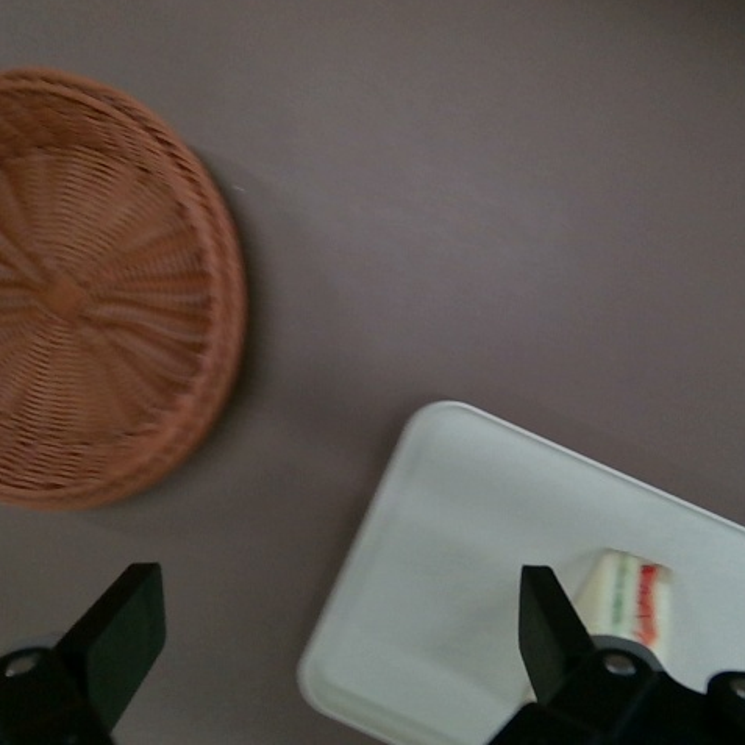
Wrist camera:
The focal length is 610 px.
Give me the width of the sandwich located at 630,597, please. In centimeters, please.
It measures about 6.5 cm.
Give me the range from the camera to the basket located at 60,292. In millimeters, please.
Maybe 446 mm.
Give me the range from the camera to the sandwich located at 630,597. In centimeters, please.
The sandwich located at 630,597 sits about 43.4 cm away.
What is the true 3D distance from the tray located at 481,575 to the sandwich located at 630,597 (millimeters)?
About 106 mm, straight-line.
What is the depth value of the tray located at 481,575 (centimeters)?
45.0 cm, roughly.
